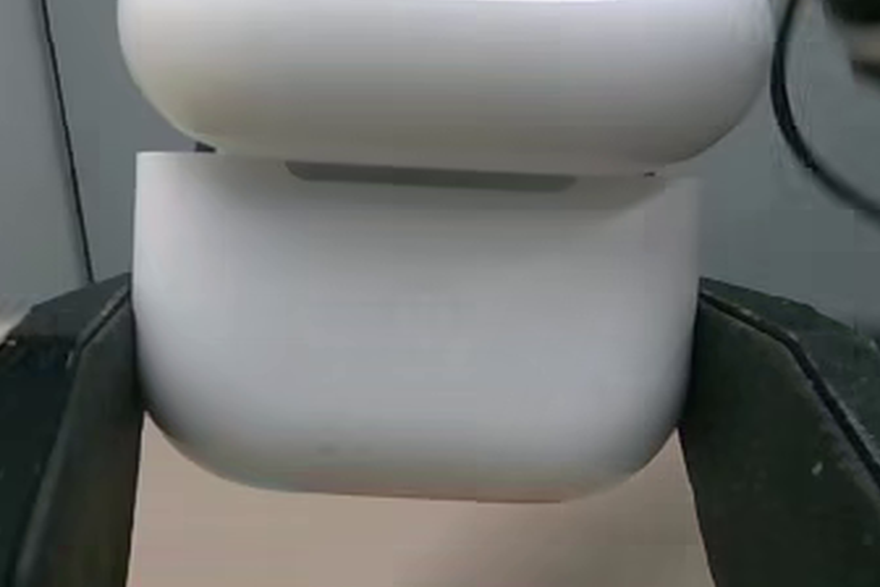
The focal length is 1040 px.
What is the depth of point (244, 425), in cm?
8.9
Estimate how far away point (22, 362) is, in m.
0.080
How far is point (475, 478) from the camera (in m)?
0.089
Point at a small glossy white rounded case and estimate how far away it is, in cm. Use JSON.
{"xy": [422, 284], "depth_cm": 8.8}
